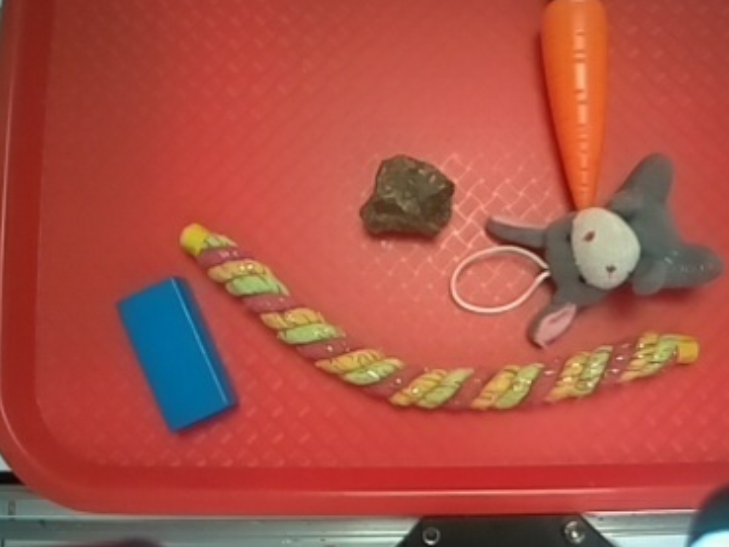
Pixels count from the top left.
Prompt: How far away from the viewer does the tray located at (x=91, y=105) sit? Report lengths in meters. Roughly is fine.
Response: 0.28 meters

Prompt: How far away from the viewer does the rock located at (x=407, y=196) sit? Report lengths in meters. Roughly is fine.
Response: 0.26 meters

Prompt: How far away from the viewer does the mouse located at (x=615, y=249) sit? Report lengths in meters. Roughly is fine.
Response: 0.24 meters

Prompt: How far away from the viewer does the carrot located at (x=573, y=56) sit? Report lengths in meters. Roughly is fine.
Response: 0.27 meters

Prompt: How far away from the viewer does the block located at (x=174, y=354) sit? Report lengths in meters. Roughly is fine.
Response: 0.27 meters

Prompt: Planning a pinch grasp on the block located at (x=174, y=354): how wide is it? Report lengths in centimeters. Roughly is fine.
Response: 3 centimeters

